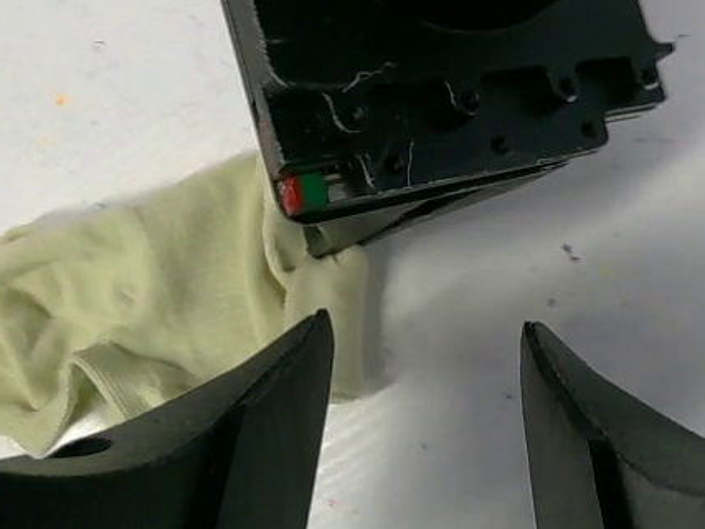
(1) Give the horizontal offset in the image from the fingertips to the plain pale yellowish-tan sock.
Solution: Roughly 9.2 centimetres left for the plain pale yellowish-tan sock.
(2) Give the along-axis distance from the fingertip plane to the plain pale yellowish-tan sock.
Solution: Approximately 2.5 centimetres.
